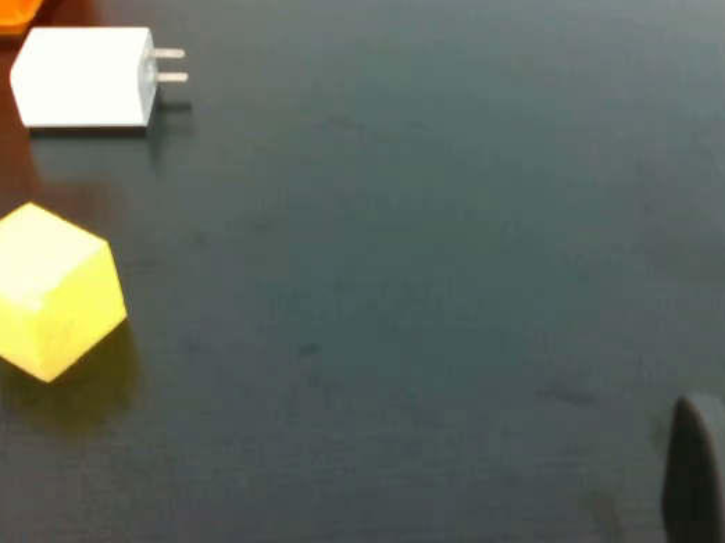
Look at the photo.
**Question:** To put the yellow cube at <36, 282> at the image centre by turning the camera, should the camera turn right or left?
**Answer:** left

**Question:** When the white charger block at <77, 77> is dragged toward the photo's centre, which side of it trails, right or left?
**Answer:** left

